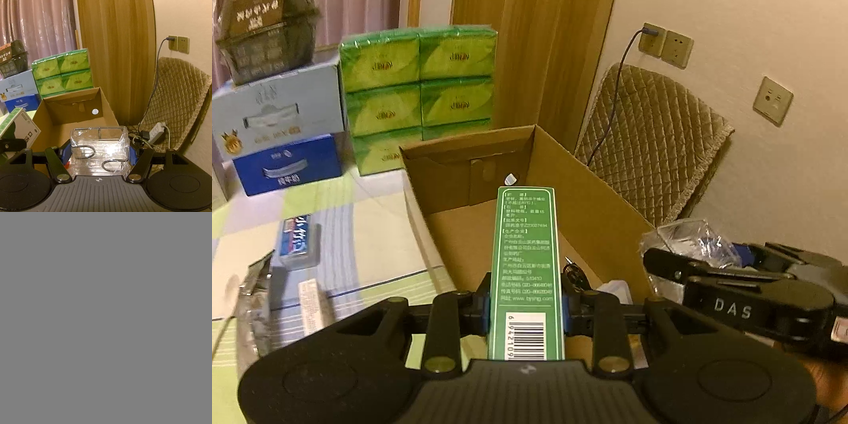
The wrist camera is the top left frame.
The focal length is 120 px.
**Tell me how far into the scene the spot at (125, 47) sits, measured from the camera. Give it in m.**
The z-distance from the camera to the spot at (125, 47) is 0.702 metres.

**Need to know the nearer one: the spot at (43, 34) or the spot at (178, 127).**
Looking at the spot at (43, 34) and the spot at (178, 127), what sits nearer the lens is the spot at (178, 127).

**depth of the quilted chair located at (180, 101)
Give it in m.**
The camera is separated from the quilted chair located at (180, 101) by 0.540 metres.

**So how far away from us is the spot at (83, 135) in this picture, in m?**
The depth of the spot at (83, 135) is 0.122 metres.

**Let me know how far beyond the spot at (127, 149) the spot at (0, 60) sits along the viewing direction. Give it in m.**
The spot at (0, 60) sits deeper in the scene than the spot at (127, 149), by 0.289 metres.

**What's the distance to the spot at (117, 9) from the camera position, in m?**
The estimated depth of the spot at (117, 9) from the camera is 0.564 metres.

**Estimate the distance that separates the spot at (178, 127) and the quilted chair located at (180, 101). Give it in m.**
The straight-line distance between the spot at (178, 127) and the quilted chair located at (180, 101) is 0.135 metres.

